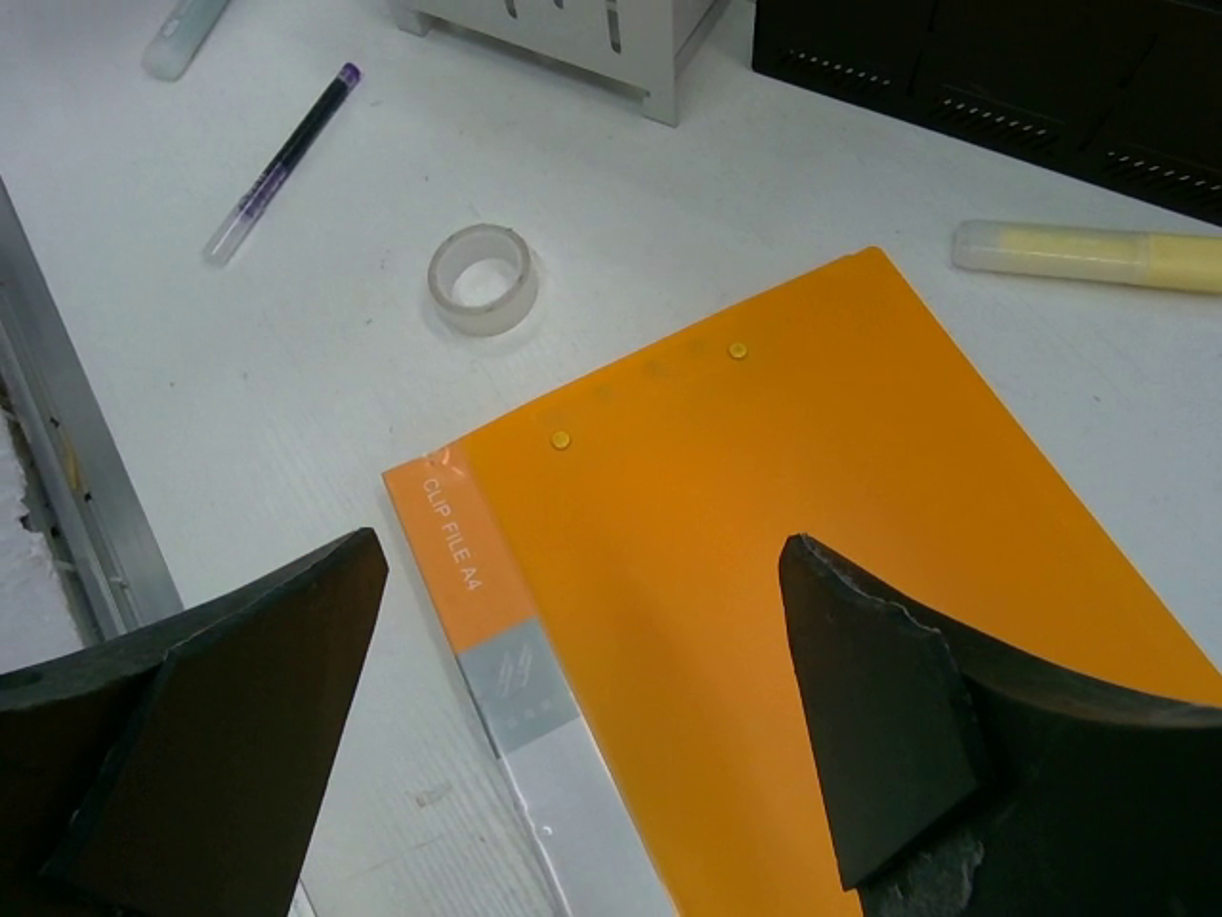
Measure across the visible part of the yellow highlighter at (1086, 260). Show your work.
Actual span ~ 2.2 cm
Endpoints: (1085, 282), (1089, 230)
Apparent span = sqrt((1089 - 1085)**2 + (282 - 230)**2) = 52 px
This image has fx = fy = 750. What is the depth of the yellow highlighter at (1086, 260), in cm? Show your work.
Depth = focal length * actual span / apparent span = 750 * 2.2 / 52 = 31.7 cm
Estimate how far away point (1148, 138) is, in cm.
32.0
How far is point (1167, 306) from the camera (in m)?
0.325
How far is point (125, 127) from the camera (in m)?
0.435
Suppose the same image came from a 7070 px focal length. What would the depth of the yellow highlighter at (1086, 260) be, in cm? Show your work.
Depth = focal length * actual span / apparent span = 7070 * 2.2 / 52 = 299.1 cm
